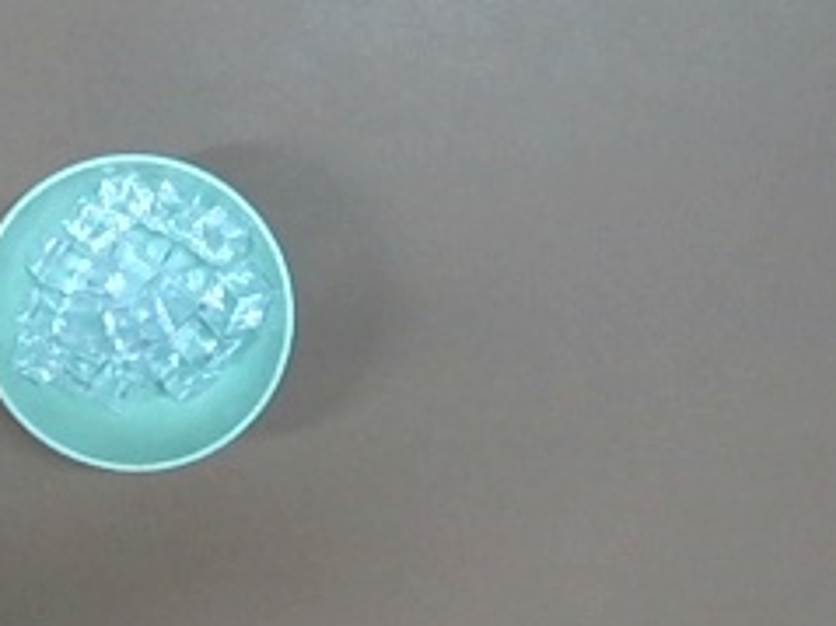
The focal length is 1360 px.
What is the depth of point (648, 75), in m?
0.599
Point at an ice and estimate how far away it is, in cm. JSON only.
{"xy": [141, 299], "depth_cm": 59.2}
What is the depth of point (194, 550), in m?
0.634
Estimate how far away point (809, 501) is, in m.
0.628
